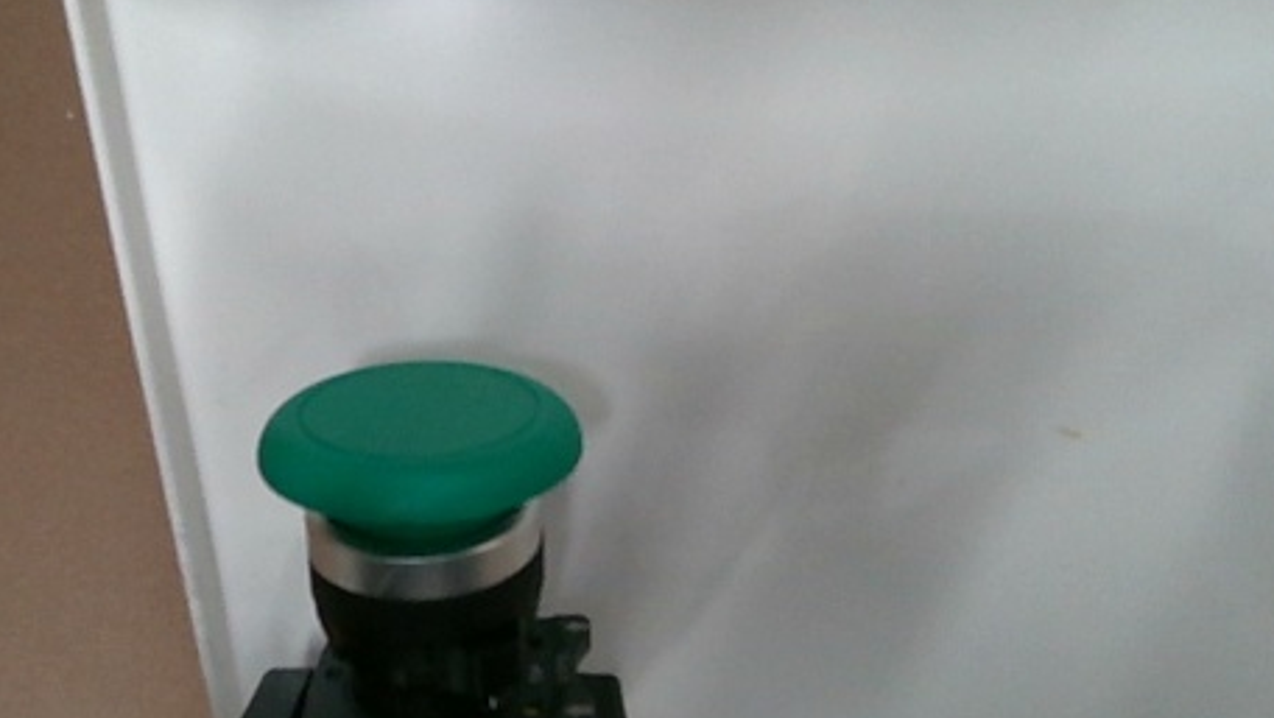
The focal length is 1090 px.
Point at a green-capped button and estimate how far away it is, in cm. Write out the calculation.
Pixel: (414, 453)
Opposite edges: (258, 456), (579, 456)
Size in the image = 579 − 258 = 321 px
Physical size ≈ 4.1 cm
Distance from the camera = focal length × physical size ÷ size in the image = 1090 × 4.1 ÷ 321 = 13.9 cm
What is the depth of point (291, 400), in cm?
14.7
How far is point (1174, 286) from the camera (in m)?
0.16
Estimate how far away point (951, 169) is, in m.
0.16
